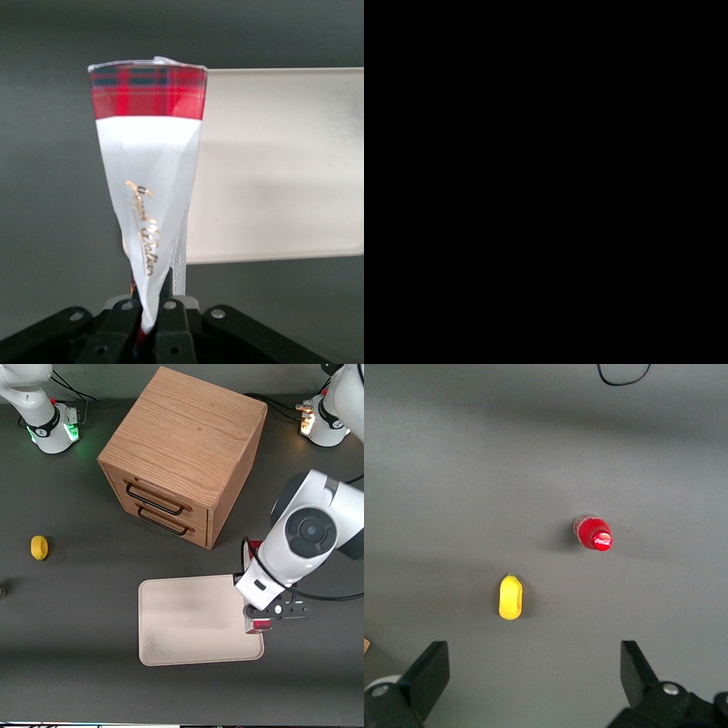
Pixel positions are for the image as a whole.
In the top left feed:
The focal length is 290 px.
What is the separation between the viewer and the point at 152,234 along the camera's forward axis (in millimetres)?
116

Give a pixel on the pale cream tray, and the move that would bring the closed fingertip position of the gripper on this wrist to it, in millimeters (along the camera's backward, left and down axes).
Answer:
(294,167), offset (-261, -177, -75)

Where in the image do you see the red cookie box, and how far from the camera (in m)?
(148,174), 0.117 m

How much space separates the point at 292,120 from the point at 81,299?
0.403 meters

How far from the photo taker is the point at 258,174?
1.382 feet

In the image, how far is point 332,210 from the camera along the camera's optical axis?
1.437 ft

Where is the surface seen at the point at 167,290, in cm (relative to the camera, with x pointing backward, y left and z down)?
(-13.2, 0.7, 4.9)

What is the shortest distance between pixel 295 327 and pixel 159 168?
0.461m

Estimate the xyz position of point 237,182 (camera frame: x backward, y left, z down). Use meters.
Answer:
(-0.421, -0.079, 0.001)

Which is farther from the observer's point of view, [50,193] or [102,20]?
[50,193]

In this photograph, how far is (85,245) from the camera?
0.422 metres

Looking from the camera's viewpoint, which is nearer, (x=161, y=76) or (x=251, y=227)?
(x=161, y=76)

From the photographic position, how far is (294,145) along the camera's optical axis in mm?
418

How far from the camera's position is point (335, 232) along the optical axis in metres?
0.444

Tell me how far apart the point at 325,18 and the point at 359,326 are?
465 millimetres

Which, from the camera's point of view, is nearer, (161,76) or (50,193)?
(161,76)

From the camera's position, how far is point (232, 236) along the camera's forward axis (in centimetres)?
43.3

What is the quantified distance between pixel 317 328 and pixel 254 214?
0.219 meters

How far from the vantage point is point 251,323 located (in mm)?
104
